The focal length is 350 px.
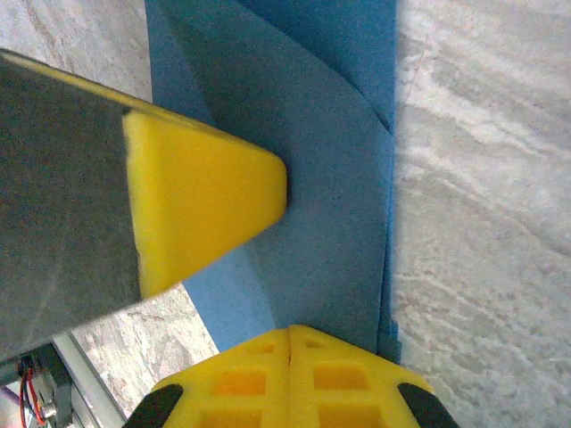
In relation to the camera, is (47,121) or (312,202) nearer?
(47,121)

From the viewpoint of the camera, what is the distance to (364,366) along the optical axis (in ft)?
0.228

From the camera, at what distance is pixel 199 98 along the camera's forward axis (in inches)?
4.26

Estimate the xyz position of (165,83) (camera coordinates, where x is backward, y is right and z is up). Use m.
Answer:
(-0.119, -0.042, 0.045)

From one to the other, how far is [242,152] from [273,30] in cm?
3.4

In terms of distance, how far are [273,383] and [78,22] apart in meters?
0.180

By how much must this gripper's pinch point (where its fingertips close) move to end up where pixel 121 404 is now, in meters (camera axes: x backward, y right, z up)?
(-0.106, -0.096, -0.075)

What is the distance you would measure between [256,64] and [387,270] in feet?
0.198

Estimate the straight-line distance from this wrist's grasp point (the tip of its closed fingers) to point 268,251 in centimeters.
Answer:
2.6

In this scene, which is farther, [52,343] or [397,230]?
[52,343]

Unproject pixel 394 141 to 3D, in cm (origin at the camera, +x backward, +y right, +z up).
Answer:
(-6.9, 2.1, 1.4)

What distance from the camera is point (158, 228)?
0.063 meters

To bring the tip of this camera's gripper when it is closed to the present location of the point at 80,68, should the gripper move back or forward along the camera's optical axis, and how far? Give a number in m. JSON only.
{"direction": "forward", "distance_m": 0.072}

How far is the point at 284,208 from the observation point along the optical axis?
8.7cm

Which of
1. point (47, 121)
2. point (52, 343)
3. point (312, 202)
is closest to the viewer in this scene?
point (47, 121)

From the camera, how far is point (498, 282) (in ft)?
0.197

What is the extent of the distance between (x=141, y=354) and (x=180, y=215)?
0.134 meters

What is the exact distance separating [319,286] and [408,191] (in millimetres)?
32

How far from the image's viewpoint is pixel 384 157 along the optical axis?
0.229 feet

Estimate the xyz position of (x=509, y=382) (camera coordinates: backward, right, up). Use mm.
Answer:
(-61, 40, -30)

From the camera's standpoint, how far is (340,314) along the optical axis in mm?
83

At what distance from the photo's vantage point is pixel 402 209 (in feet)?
0.229

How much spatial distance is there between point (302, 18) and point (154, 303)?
126mm

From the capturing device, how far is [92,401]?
0.245 m

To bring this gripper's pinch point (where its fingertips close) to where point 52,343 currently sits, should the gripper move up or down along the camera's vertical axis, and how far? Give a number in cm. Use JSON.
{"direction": "down", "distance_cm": 7.5}

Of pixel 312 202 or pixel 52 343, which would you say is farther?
pixel 52 343

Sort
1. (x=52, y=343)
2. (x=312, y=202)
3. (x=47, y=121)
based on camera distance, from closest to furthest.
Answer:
(x=47, y=121) < (x=312, y=202) < (x=52, y=343)
